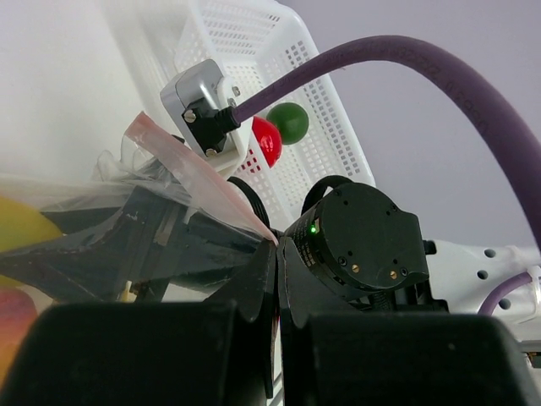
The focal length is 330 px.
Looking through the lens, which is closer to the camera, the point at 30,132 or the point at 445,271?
the point at 445,271

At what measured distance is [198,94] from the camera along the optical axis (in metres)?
0.151

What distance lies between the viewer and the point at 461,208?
65.7cm

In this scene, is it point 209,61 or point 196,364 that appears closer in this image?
point 196,364

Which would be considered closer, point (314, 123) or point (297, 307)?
point (297, 307)

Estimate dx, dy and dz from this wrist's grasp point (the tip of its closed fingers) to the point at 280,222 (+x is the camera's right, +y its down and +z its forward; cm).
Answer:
(0.5, 0.4, 24.4)

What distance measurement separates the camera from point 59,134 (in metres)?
0.324

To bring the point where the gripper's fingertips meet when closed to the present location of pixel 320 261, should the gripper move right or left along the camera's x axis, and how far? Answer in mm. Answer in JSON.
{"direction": "right", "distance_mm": 21}

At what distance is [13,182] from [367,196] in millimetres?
295

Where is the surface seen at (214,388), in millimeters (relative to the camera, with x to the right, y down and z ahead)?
(-6, 18, 31)

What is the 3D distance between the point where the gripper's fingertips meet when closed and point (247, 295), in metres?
0.066

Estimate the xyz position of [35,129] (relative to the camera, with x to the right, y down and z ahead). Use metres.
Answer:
(-0.227, -0.070, 0.310)

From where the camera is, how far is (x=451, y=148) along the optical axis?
628 mm

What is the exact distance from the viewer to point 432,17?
22.55 inches

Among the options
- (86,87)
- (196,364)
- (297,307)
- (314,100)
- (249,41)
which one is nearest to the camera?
(196,364)

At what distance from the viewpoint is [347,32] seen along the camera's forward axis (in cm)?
65.7

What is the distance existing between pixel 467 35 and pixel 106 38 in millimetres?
560

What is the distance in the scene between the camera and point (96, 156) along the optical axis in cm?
34.5

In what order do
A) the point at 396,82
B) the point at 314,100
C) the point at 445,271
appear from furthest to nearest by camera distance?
1. the point at 396,82
2. the point at 314,100
3. the point at 445,271

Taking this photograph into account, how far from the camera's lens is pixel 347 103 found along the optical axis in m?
0.708

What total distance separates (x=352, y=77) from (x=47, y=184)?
0.587 m

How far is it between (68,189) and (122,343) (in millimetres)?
333

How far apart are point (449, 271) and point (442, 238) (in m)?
0.519

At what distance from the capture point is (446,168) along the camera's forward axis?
0.645 meters

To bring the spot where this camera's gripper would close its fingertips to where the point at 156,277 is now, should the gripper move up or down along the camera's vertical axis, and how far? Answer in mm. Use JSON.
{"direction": "down", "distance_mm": 20}

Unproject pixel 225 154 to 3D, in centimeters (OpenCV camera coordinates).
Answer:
(-2.5, -2.5, 16.5)

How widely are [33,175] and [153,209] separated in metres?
0.209
